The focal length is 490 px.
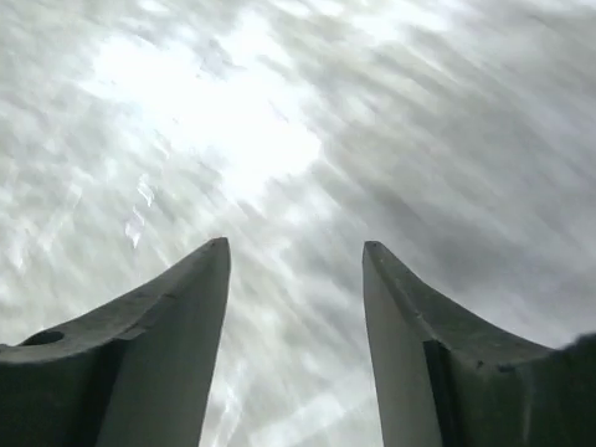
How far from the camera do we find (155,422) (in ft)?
0.289

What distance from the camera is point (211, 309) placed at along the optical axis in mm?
130

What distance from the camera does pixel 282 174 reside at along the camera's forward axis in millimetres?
202

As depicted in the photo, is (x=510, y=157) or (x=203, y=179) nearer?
(x=510, y=157)

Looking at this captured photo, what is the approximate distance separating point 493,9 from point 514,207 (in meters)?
0.073

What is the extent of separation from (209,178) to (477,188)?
11.0 centimetres

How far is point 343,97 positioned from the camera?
18.4 centimetres

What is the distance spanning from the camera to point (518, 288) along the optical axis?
19.3 cm

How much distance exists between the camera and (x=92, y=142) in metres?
0.220

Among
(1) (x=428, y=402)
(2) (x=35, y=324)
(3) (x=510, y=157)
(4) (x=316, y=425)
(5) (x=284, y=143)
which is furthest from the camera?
(2) (x=35, y=324)

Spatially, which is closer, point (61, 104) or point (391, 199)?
point (391, 199)

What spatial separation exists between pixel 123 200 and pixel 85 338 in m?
0.158

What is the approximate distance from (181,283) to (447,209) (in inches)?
4.63

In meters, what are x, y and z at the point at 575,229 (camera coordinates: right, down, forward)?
(0.104, 0.002, 0.179)

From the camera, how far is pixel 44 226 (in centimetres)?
24.4

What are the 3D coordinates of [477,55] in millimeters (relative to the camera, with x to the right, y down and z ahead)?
(63, -59, 167)

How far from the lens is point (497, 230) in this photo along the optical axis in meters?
0.187

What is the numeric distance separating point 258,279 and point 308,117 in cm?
7.8

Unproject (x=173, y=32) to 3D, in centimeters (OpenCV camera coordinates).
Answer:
(-5.0, -7.7, 19.2)

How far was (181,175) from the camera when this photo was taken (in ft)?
0.702

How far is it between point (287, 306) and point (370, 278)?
0.319 feet

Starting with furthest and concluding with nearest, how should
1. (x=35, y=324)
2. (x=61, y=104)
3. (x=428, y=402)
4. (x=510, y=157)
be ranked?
1. (x=35, y=324)
2. (x=61, y=104)
3. (x=510, y=157)
4. (x=428, y=402)

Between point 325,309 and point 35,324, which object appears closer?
point 325,309
